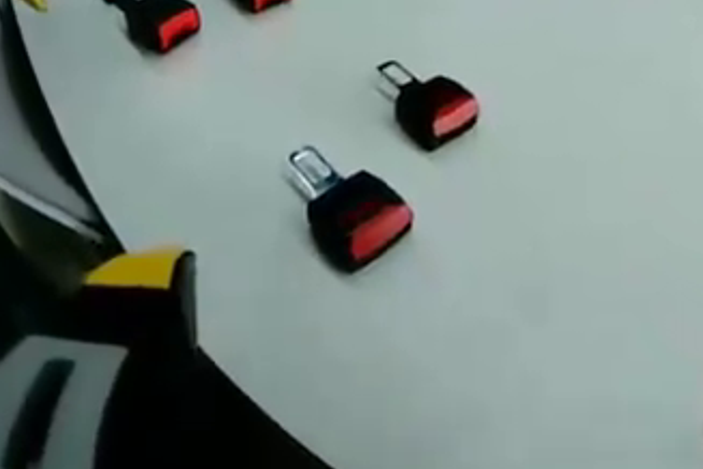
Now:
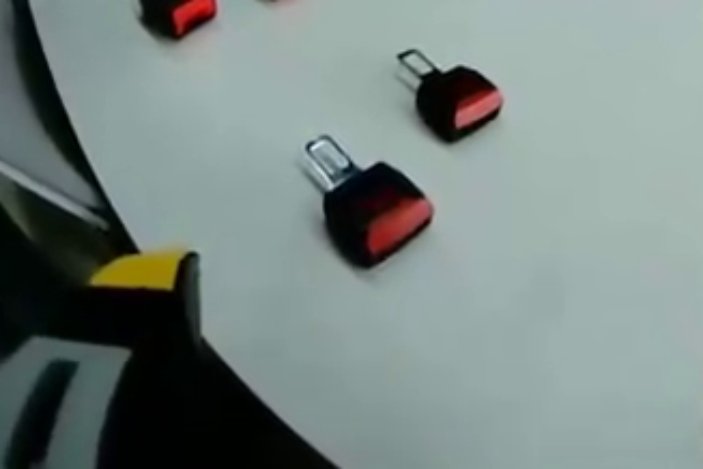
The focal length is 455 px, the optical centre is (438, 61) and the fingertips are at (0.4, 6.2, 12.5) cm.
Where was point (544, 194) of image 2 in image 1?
[524, 199]
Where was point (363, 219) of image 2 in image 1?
[347, 226]
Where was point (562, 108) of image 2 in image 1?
[540, 114]
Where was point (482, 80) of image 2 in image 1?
[460, 89]
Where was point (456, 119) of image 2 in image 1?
[435, 128]
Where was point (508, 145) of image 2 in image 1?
[488, 151]
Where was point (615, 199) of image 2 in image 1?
[596, 203]
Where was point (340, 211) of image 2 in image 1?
[324, 219]
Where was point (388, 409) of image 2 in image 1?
[376, 409]
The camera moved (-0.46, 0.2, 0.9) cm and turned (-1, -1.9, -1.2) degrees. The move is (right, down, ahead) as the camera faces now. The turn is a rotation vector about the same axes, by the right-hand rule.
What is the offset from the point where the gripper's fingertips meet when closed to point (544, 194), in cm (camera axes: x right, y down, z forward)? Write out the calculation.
Same point in image 1: (524, 199)
Lens distortion: small
Corrected for the turn = (524, 199) rotated by (1, 1.9, 1.2) degrees = (536, 193)
Parallax in x = 536 − 544 = -8 px, too small to triangulate
Depth ≈ 29.0 cm
Right of the camera ≈ 7.1 cm
Down from the camera ≈ 8.9 cm
Offset = (right, down, depth) − fingertips = (7.1, 8.9, 29.0) − (0.4, 6.2, 12.5) = (6.7, 2.7, 16.5) cm
Would the fingertips close on that exact spot? no
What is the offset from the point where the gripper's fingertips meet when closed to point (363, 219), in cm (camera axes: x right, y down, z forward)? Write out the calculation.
Same point in image 1: (347, 226)
Lens distortion: small
Corrected for the turn = (347, 226) rotated by (1, 1.9, 1.2) degrees = (360, 214)
Parallax in y = 214 − 219 = -5 px, too small to triangulate
Depth ≈ 22.9 cm
Right of the camera ≈ -4.0 cm
Down from the camera ≈ 8.4 cm
Offset = (right, down, depth) − fingertips = (-4.0, 8.4, 22.9) − (0.4, 6.2, 12.5) = (-4.4, 2.2, 10.4) cm
Would the fingertips close on that exact spot? no
